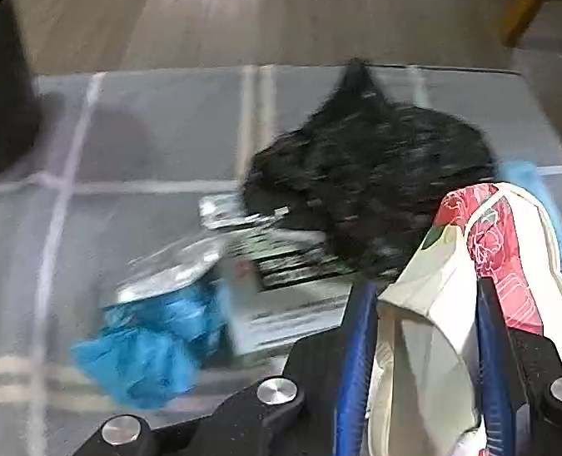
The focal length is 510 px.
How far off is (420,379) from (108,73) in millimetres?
339

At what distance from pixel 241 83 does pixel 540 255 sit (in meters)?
0.28

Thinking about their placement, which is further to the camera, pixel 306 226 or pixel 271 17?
pixel 271 17

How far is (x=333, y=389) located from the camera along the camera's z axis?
83 millimetres

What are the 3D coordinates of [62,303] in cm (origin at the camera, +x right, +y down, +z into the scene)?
(-12.3, 4.3, 26.5)

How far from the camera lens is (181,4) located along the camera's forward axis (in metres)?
0.81

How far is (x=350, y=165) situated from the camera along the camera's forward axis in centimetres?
24.8

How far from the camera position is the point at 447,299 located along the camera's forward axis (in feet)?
0.33

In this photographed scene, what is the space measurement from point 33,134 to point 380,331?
0.30 m

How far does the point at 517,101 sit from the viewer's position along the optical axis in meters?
0.38

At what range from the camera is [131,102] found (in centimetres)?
35.0

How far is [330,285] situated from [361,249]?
1.63 inches

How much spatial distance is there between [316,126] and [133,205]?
0.409ft

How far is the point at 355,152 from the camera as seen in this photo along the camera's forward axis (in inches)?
9.92

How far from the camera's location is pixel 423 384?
3.99 inches

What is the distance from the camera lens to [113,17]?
0.79 m

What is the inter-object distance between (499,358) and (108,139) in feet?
0.99

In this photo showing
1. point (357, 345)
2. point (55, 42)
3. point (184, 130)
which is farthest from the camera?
point (55, 42)

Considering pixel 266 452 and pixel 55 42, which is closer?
pixel 266 452

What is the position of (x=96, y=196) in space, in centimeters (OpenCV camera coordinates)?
(-11.7, -1.6, 30.6)

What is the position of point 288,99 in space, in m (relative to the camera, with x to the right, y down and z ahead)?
(0.004, -0.091, 0.361)

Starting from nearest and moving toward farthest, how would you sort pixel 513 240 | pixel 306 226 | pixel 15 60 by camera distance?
1. pixel 513 240
2. pixel 306 226
3. pixel 15 60

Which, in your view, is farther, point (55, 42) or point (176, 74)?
point (55, 42)
